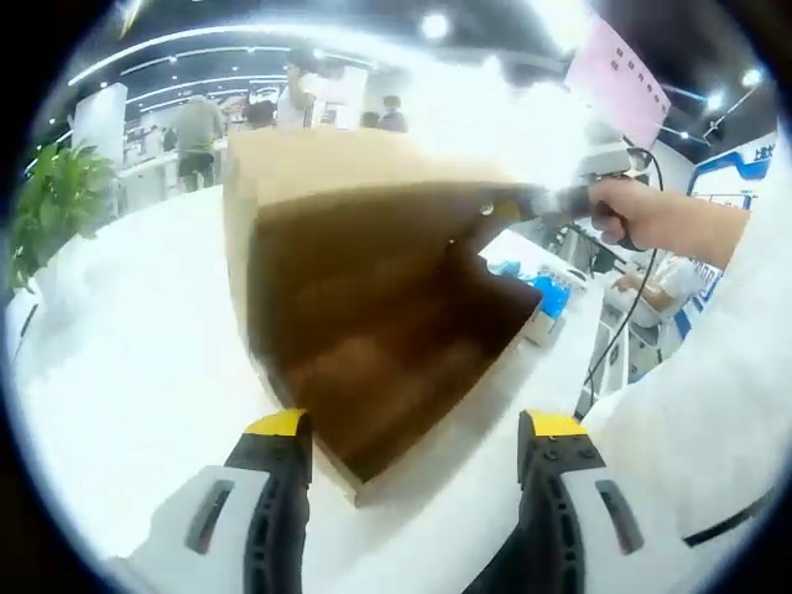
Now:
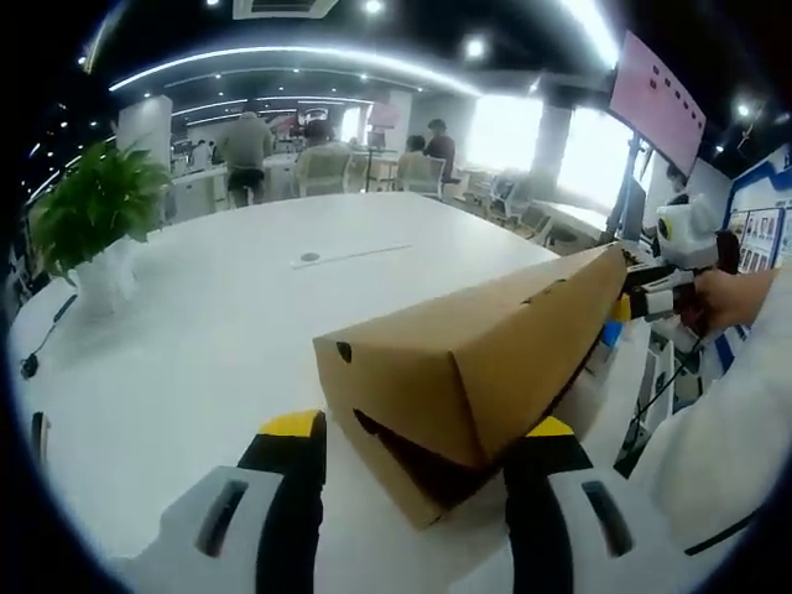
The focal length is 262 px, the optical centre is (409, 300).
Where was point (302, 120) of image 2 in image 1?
[253, 100]
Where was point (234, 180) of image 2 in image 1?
[185, 165]
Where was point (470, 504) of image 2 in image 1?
[408, 479]
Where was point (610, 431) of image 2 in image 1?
[557, 402]
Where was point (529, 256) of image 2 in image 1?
hidden
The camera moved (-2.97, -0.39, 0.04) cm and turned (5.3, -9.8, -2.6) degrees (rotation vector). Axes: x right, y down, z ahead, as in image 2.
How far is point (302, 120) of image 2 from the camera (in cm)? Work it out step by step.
In image 1: (253, 100)
Lens distortion: too large to triangulate
Depth by eye ≈ 240.3 cm
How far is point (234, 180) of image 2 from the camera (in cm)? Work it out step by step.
In image 1: (185, 165)
Lens distortion: too large to triangulate
Depth by eye ≈ 186.2 cm
